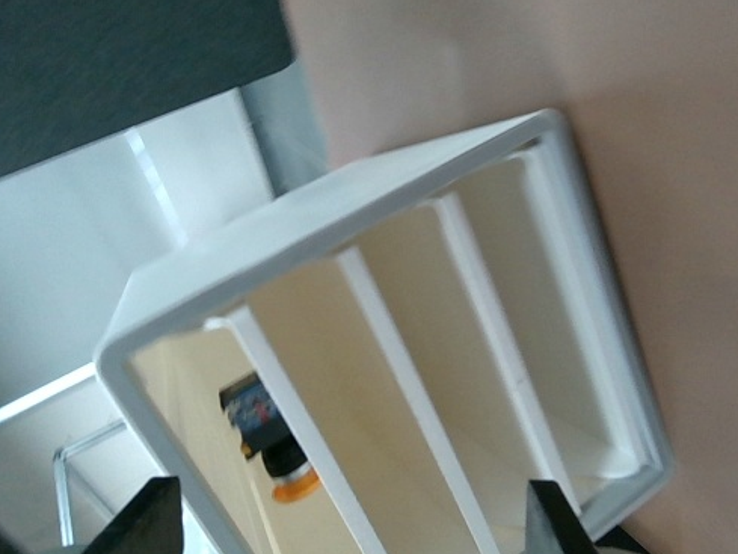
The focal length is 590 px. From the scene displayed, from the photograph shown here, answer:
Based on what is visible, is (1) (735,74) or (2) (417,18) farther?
(2) (417,18)

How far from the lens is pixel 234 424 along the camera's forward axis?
346mm

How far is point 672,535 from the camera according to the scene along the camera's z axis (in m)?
0.462

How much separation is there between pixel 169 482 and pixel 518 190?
0.987 feet

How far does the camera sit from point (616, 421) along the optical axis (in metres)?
0.421

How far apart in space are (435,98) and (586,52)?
0.578 ft

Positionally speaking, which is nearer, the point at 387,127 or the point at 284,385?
the point at 284,385

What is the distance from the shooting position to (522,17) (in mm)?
349

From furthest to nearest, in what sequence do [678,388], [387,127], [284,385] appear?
[387,127], [678,388], [284,385]

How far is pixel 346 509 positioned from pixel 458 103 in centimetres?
30.6

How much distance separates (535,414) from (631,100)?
0.201 metres

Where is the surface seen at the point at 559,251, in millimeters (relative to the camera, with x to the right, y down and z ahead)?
(126, -17, 382)

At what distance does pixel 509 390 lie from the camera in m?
0.378

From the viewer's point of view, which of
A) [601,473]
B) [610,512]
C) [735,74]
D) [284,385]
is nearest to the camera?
[735,74]

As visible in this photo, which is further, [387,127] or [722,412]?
[387,127]

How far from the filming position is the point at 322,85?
69.3 centimetres

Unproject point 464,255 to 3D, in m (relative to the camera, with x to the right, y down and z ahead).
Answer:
(0.057, -0.013, 0.350)

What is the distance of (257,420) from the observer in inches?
13.36

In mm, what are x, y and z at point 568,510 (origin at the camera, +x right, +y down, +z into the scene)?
(45, 53, 129)

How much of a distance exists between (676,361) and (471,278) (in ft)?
0.476

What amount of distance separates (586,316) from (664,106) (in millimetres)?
152

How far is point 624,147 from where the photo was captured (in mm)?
324

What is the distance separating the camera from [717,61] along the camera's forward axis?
0.831 feet
